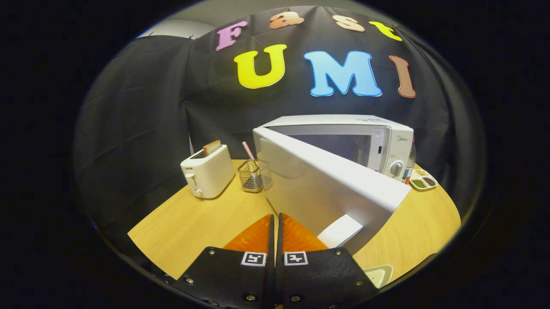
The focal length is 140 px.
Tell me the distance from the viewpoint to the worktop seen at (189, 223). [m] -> Roughly 0.325 metres from the viewpoint.
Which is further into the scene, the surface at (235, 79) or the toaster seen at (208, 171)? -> I'd go with the surface at (235, 79).
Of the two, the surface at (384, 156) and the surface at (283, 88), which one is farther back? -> Farther: the surface at (283, 88)
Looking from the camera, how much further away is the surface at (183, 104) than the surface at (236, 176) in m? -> Just about 0.109 metres.
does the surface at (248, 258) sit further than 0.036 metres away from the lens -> yes
